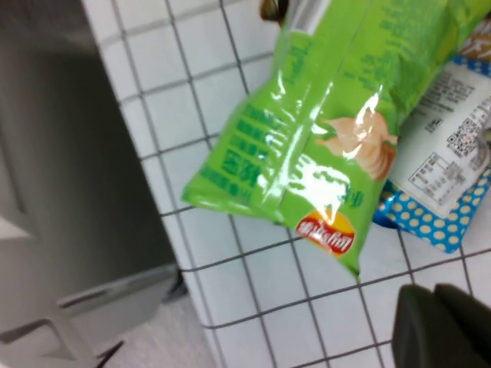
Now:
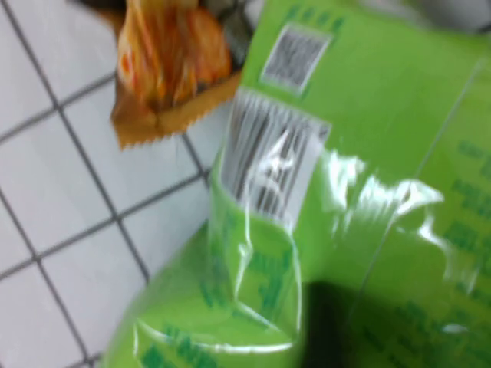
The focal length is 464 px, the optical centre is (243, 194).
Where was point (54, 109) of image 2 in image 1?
[219, 6]
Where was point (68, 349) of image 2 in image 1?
[197, 132]
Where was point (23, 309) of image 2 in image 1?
[177, 106]
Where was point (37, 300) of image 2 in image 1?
[186, 102]
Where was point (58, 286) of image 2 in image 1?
[199, 96]
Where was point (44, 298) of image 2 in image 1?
[190, 102]
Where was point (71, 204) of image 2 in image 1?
[216, 53]
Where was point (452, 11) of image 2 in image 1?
out of view
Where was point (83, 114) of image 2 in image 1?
[233, 7]
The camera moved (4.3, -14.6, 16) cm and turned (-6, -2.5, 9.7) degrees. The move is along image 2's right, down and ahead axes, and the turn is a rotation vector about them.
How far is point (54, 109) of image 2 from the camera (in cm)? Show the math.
Match in image 1: (219, 6)
Lens distortion: small
With the camera's turn undone = (219, 6) rotated by (6, 2.5, -9.7) degrees = (201, -47)
Disparity in y = -47 − 109 = -156 px
Pixels from centre = -47 − 194 = -241 px
Depth = (focal length × move down − pixels from centre × move ahead) ÷ disparity = (464 × (-14.6) − (-241) × 16) ÷ (-156) = (-6774.4 − (-3856)) ÷ (-156) = -2918.4 ÷ (-156) = 18.7 cm
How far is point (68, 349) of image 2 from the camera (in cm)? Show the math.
Match in image 1: (197, 132)
Lens distortion: small
With the camera's turn undone = (197, 132) rotated by (6, 2.5, -9.7) degrees = (203, 89)
Disparity in y = 89 − 349 = -260 px
Pixels from centre = 89 − 194 = -105 px
Depth = (focal length × move down − pixels from centre × move ahead) ÷ disparity = (464 × (-14.6) − (-105) × 16) ÷ (-260) = (-6774.4 − (-1680)) ÷ (-260) = -5094.4 ÷ (-260) = 19.6 cm
